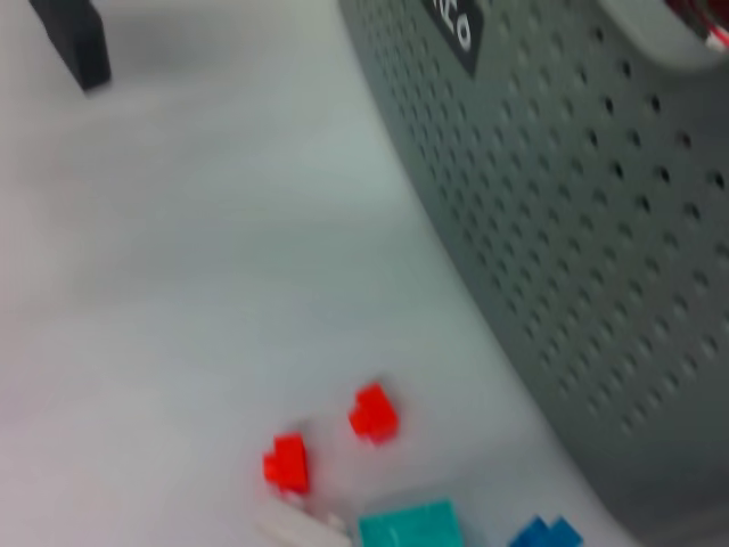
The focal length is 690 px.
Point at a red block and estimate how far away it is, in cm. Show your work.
Pixel: (374, 411)
Edges: (359, 390), (385, 442)
Size in the image = sqrt((385 - 359)^2 + (442 - 390)^2) = 58 px
True size ≈ 2.1 cm
Distance = focal length * true size / size in the image = 690 * 2.1 / 58 = 25.0 cm
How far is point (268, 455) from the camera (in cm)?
24.0
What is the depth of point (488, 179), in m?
0.219
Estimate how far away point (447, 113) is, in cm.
23.6
